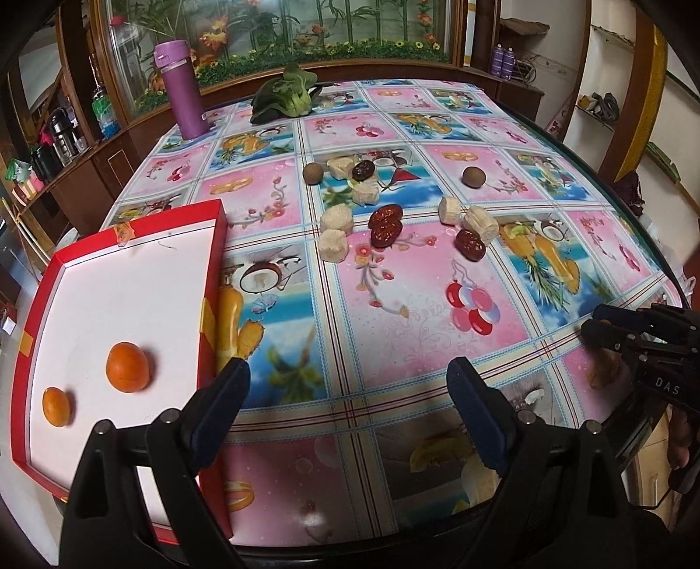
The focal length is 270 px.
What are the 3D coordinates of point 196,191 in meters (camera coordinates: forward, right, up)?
(0.277, -0.185, 0.119)

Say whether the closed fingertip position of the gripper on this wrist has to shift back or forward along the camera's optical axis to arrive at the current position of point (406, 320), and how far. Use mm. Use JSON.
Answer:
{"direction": "forward", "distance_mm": 41}

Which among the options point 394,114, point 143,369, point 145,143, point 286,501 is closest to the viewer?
point 286,501

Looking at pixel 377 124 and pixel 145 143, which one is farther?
pixel 145 143

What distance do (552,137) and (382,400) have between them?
60.9 cm

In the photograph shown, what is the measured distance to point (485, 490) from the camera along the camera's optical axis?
0.340 feet

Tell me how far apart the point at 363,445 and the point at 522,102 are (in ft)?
5.99

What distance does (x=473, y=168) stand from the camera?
24.7cm

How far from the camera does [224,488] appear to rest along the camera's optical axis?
0.361 feet

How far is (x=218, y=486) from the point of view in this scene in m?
0.10

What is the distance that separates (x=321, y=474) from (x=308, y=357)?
71 millimetres

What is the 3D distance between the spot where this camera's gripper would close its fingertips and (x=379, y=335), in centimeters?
4.1

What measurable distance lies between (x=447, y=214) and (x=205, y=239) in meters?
0.22

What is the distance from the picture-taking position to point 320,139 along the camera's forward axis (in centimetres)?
33.1

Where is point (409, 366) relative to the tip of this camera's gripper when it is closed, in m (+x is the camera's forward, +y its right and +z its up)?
(0.023, 0.037, -0.011)

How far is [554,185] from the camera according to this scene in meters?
0.28

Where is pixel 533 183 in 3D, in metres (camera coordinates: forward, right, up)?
(0.274, 0.245, 0.139)

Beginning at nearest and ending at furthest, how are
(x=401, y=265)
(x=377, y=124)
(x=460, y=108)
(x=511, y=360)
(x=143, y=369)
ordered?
1. (x=143, y=369)
2. (x=511, y=360)
3. (x=401, y=265)
4. (x=377, y=124)
5. (x=460, y=108)

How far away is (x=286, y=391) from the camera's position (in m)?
0.15

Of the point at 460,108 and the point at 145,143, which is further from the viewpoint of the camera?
the point at 145,143

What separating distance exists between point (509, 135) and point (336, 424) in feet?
1.70

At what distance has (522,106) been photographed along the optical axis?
107.4 centimetres

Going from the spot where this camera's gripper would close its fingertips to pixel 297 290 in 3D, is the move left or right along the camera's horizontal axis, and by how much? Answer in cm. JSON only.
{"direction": "left", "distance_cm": 3.5}

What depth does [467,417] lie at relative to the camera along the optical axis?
3.26 inches

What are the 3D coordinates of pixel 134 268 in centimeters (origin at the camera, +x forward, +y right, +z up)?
(20.0, -20.6, 2.0)

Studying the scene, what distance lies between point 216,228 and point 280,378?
129 millimetres

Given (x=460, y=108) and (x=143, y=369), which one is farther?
(x=460, y=108)
